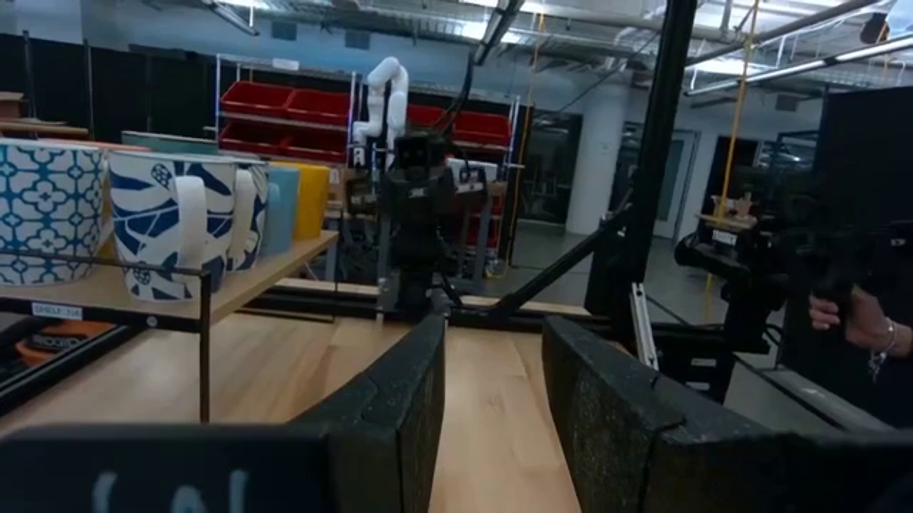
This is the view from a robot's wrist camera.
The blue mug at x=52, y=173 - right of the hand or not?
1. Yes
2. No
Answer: 2
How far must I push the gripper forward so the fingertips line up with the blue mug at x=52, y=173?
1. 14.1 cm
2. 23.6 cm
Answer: 2
